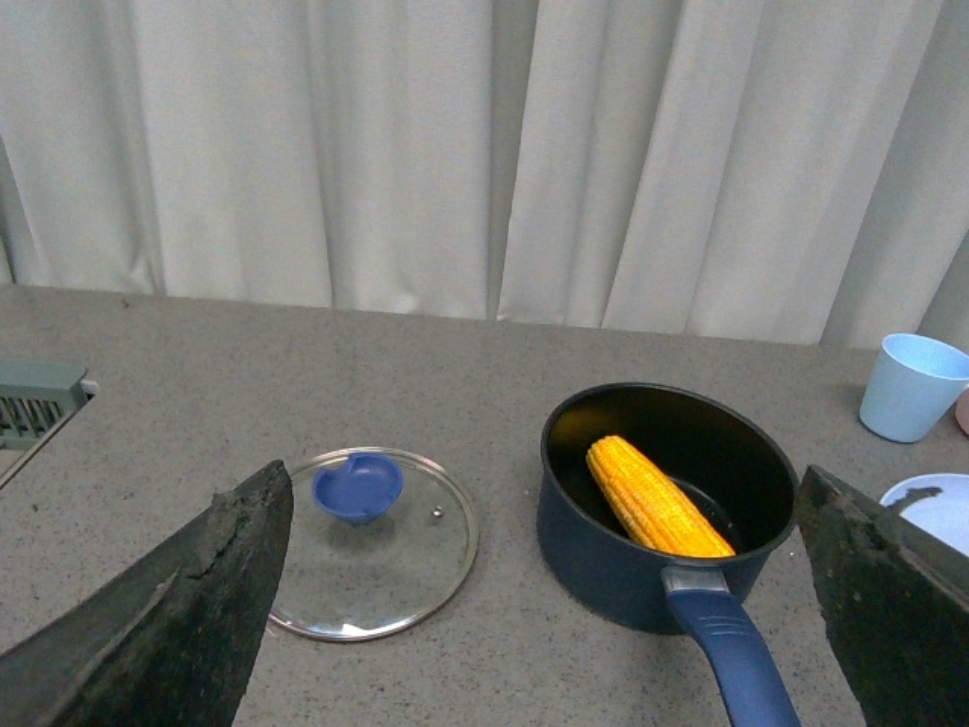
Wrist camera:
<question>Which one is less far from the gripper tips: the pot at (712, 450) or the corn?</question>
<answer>the corn</answer>
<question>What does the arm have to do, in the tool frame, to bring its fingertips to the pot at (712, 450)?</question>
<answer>right 16.6 cm, down 21.6 cm, forward 29.2 cm</answer>
